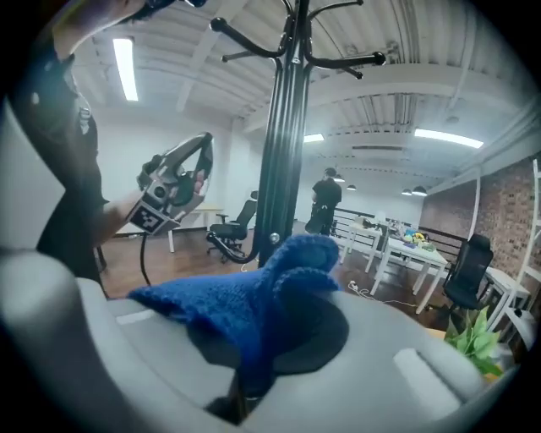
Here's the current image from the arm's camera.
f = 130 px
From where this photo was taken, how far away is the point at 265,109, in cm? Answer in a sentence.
The point at 265,109 sits 228.2 centimeters from the camera.
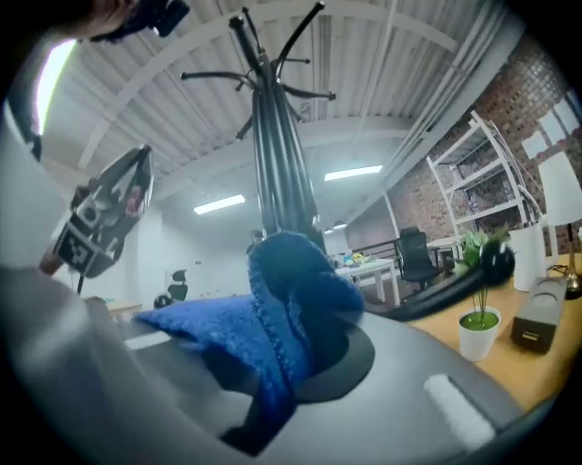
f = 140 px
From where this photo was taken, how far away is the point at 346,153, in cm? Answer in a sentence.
The point at 346,153 sits 270.0 centimeters from the camera.
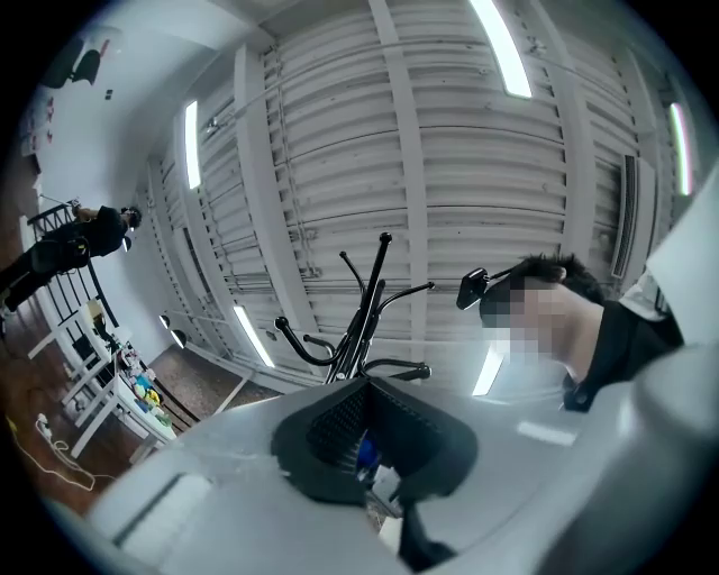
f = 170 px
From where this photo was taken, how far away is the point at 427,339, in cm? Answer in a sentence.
The point at 427,339 sits 219.8 centimeters from the camera.
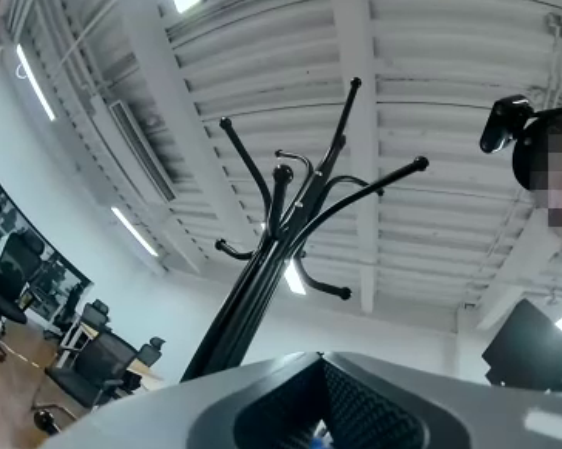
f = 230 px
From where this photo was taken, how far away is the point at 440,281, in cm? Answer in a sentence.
The point at 440,281 sits 251.8 centimeters from the camera.
